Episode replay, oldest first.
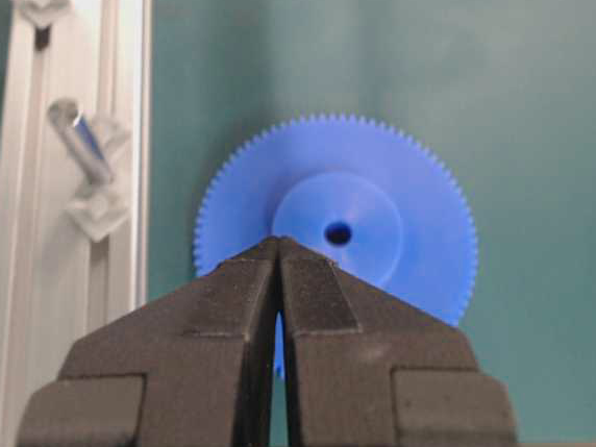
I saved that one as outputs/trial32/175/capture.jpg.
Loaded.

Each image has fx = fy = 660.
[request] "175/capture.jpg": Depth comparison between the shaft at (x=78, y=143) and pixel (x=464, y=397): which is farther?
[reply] shaft at (x=78, y=143)
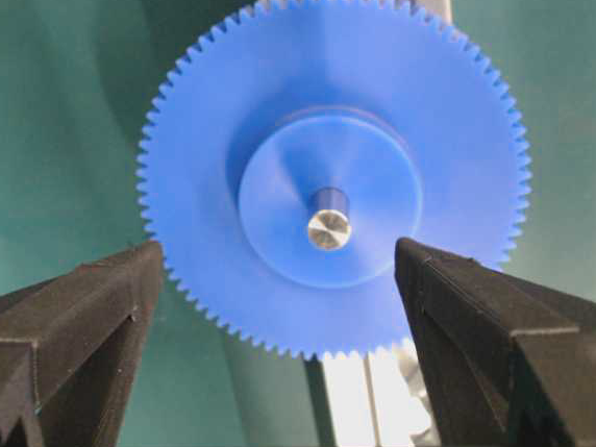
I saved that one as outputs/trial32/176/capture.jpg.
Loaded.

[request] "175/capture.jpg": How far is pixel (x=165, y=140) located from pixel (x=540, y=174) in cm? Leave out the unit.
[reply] 18
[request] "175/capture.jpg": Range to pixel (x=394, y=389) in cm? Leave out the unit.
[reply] 9
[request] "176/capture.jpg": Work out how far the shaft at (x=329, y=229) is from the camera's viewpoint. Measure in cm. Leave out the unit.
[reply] 15
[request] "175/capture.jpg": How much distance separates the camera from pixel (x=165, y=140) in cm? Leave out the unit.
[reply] 31
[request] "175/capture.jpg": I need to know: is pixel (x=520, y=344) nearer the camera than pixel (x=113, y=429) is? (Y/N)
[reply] N
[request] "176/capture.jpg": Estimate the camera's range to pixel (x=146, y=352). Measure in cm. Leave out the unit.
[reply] 30
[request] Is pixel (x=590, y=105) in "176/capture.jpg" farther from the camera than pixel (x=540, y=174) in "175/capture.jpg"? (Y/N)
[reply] N
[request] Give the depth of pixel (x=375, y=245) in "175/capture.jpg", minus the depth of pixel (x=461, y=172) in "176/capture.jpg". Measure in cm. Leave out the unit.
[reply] 11
